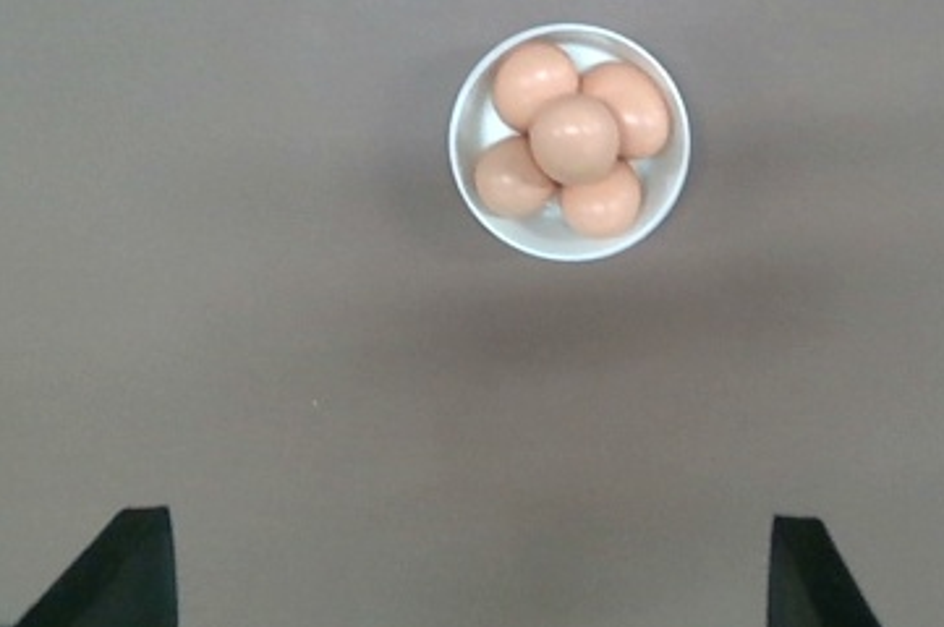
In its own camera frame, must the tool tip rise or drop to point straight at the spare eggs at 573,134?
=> up
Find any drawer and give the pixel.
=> can't see any drawer
